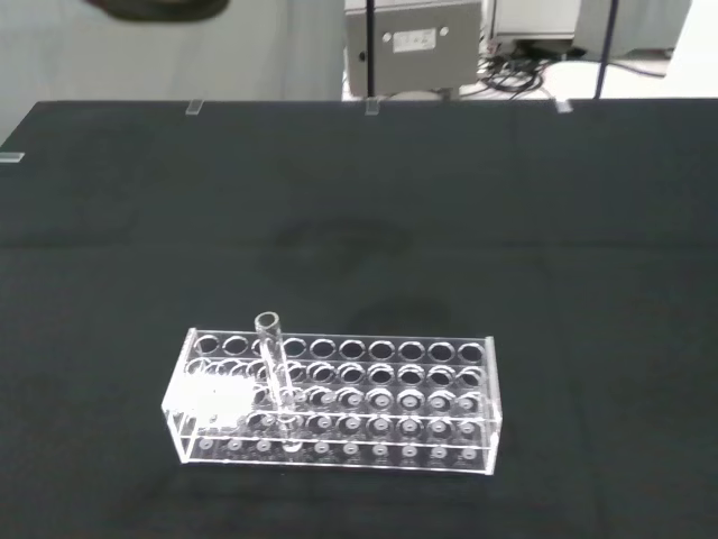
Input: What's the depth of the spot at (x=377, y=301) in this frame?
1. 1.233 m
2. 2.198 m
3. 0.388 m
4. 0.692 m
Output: 4
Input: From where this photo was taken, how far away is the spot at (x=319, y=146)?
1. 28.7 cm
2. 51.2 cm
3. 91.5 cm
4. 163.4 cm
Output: 3
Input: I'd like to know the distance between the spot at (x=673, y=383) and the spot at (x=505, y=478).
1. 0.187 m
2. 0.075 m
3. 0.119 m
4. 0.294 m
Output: 1
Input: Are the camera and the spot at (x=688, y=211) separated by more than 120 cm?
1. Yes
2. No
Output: 2
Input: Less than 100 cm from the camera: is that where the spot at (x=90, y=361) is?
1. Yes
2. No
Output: 1
